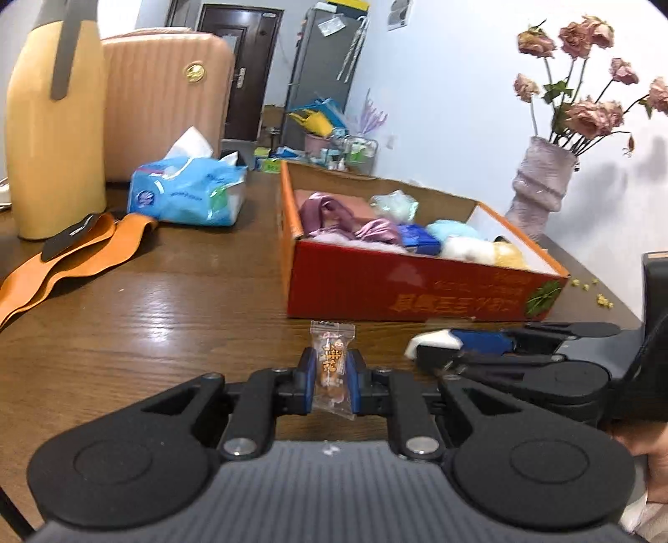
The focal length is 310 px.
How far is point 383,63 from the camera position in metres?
1.915

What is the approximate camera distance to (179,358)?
186 mm

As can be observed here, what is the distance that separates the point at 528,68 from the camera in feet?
2.489

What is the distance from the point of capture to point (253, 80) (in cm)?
373.0

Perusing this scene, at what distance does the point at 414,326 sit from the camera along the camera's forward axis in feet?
0.891

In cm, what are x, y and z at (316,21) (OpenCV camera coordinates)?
(-16.1, -235.8, 214.3)

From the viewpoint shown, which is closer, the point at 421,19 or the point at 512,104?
the point at 512,104

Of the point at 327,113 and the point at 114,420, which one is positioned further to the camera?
the point at 327,113

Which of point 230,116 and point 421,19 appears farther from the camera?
point 230,116

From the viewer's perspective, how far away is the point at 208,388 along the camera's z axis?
0.083 m

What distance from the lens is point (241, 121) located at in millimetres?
4042

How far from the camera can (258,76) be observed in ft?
12.166

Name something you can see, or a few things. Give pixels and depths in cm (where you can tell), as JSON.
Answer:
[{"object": "pink suitcase", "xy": [162, 96], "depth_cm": 32.4}, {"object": "small wrapped candy", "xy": [331, 355]}, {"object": "blue tissue pack", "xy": [187, 196], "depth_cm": 30.7}, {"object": "sponge", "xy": [432, 338], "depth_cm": 22.2}, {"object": "yellow jug", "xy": [50, 125]}, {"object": "orange strap", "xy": [84, 254], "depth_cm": 23.6}]

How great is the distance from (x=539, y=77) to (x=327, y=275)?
1.104m

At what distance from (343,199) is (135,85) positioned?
343 mm

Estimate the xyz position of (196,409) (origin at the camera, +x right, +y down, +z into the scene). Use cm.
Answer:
(-3.5, 3.4, 7.0)

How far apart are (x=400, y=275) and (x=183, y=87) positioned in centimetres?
37.2

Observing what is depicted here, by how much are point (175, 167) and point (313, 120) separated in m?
2.418
